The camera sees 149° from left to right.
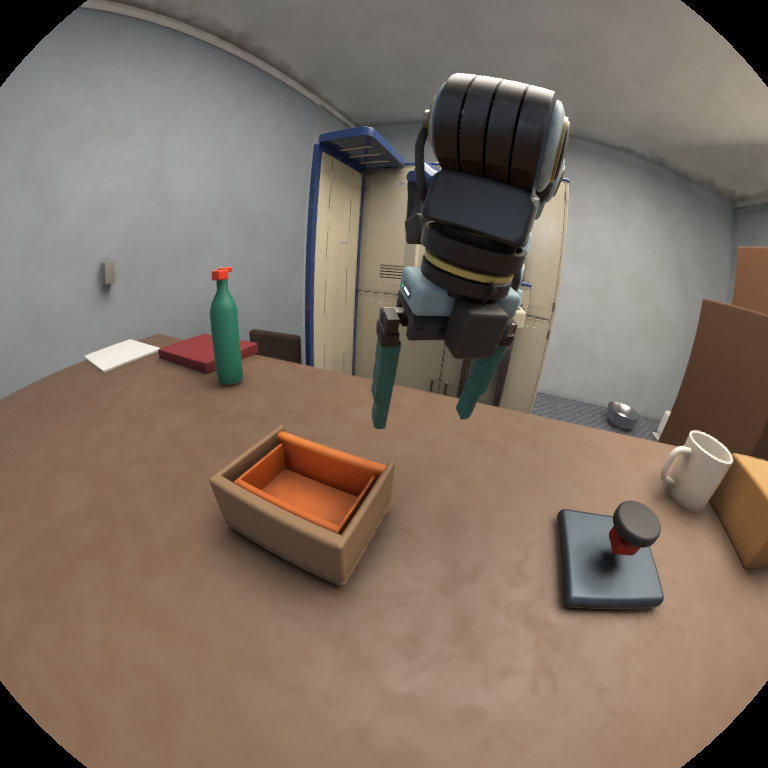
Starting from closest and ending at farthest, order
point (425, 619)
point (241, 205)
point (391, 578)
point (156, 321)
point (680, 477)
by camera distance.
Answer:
point (425, 619) → point (391, 578) → point (680, 477) → point (156, 321) → point (241, 205)

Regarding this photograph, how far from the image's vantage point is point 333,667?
0.13 m

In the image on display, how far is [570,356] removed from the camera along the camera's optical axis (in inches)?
97.66

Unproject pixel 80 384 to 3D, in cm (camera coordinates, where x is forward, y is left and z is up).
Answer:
(44.0, 74.6, -0.1)

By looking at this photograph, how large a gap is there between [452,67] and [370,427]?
8.197 feet

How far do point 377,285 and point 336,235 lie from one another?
26.5cm

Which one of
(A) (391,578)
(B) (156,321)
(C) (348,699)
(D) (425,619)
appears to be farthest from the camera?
(B) (156,321)

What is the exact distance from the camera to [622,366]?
2.28m

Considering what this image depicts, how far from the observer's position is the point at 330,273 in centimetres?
89.2

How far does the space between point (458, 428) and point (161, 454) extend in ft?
1.41

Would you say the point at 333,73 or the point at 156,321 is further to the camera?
the point at 333,73

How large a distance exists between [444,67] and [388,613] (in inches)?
105.67

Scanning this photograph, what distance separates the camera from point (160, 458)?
29.6cm

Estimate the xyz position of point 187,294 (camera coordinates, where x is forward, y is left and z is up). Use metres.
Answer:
(1.322, 1.094, 0.498)

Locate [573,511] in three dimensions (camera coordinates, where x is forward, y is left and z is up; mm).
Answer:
(247, -203, -137)

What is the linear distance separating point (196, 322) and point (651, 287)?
3.77 meters

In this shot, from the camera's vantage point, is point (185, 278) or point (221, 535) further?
point (185, 278)

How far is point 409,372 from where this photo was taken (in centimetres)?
114.4

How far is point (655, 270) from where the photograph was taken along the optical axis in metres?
1.81

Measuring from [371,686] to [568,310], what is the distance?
2.98 m

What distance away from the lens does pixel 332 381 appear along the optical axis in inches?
22.16

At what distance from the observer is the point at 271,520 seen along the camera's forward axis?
0.599 ft

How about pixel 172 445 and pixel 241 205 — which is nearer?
pixel 172 445
